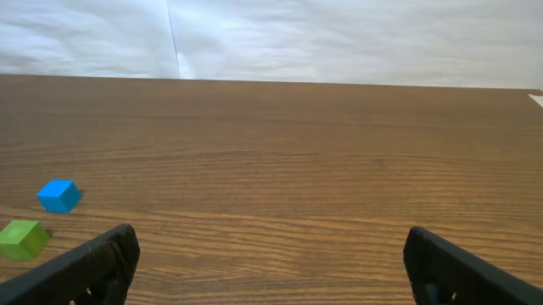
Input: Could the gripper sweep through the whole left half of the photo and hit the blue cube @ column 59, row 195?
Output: yes
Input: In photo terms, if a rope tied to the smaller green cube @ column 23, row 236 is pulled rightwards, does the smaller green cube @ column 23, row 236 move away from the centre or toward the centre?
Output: toward the centre
